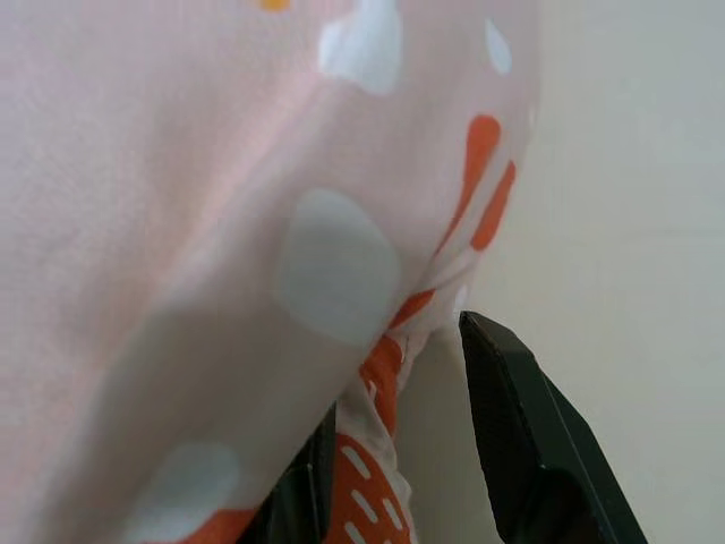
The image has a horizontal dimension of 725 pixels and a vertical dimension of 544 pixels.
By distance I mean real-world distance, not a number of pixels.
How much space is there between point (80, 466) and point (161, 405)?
0.58 inches

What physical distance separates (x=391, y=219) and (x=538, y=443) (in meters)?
0.041

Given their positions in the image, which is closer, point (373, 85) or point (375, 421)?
point (373, 85)

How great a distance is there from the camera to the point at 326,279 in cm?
6.2

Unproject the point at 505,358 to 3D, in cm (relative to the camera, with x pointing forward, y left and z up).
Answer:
(8.2, -2.6, -1.7)

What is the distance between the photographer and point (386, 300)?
69 mm

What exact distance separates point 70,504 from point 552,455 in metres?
0.071

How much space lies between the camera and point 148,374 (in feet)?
0.214

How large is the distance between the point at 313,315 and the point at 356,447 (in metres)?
0.051

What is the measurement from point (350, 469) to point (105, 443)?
0.162ft

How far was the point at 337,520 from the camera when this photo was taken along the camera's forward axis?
0.281ft

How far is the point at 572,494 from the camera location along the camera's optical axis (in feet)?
0.214

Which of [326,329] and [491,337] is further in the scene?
[491,337]

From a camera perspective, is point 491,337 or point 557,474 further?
point 491,337

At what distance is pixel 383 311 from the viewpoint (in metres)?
0.069

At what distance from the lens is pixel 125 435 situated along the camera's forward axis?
0.064 m

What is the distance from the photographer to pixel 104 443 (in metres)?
0.065

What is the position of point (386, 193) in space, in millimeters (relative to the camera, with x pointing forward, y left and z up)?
(64, -4, 10)

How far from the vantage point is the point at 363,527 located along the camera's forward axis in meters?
0.089

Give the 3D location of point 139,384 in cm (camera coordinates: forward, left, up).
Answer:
(6.5, 3.2, -1.7)

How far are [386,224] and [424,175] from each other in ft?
0.035
